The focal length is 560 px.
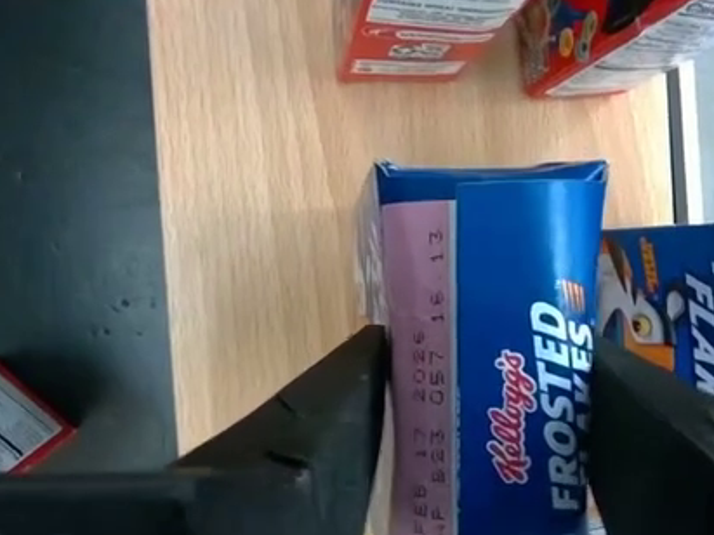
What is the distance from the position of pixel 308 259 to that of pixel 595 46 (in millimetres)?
118

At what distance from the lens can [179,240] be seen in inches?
8.03

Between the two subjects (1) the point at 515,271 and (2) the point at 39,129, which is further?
(2) the point at 39,129

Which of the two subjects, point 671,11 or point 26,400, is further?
point 26,400

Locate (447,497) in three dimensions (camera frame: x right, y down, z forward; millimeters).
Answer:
(14, 35, 86)

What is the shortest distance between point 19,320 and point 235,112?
124mm

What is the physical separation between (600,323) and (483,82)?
0.326 ft

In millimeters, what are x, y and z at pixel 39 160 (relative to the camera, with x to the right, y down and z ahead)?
(-125, -43, 242)

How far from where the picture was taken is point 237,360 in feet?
0.677

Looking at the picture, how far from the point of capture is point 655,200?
21.3 centimetres

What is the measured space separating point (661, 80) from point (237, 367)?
0.197 m

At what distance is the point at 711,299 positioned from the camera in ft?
0.410

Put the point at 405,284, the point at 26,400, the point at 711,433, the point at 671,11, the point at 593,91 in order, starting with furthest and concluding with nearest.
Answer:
the point at 26,400 > the point at 593,91 > the point at 671,11 > the point at 405,284 > the point at 711,433

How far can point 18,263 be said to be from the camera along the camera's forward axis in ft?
0.796

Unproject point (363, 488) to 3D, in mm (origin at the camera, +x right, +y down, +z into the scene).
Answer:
(1, 33, 86)

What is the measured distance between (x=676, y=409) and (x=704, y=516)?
1.4cm

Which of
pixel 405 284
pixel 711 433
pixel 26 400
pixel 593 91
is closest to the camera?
pixel 711 433

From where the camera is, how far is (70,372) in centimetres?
24.5

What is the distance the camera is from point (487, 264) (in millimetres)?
82

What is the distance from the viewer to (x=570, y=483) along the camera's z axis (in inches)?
3.26

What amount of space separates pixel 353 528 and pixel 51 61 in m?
0.233

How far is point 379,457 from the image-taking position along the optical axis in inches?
3.93

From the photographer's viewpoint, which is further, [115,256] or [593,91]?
[115,256]
